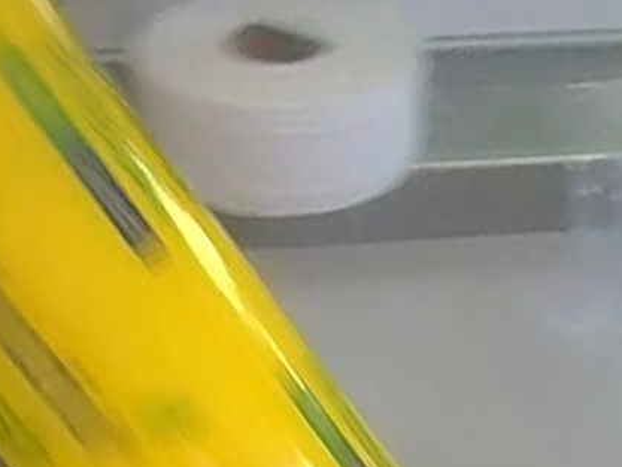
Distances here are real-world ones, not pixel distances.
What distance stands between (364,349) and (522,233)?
0.205 meters

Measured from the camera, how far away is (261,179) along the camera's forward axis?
0.724m

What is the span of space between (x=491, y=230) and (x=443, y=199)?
0.059 metres

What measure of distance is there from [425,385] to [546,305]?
15.3 cm

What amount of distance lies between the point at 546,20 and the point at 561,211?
0.698 feet

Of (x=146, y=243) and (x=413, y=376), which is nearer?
(x=146, y=243)

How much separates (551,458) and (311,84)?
1.522ft

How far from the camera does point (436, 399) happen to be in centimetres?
97.8

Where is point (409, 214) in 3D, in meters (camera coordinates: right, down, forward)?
(0.076, -0.015, 0.802)

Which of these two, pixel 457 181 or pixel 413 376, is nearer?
pixel 457 181

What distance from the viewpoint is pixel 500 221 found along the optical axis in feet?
2.726

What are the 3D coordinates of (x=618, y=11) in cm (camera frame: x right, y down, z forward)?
(29.1, -21.0, 98.1)

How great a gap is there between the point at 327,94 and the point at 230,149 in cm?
8.5

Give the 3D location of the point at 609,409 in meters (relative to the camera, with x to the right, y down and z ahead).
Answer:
(0.272, 0.160, 0.949)

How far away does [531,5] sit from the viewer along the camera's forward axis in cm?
95.3

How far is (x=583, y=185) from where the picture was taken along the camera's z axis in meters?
0.825

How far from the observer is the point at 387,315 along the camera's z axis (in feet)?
3.149

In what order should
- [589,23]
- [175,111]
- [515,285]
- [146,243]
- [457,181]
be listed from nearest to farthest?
[146,243] < [175,111] < [457,181] < [515,285] < [589,23]

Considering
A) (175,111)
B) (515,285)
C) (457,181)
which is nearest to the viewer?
(175,111)

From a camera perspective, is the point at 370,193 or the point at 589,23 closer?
the point at 370,193

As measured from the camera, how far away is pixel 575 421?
963 mm

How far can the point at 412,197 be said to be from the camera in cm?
79.1

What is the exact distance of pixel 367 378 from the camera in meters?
0.973
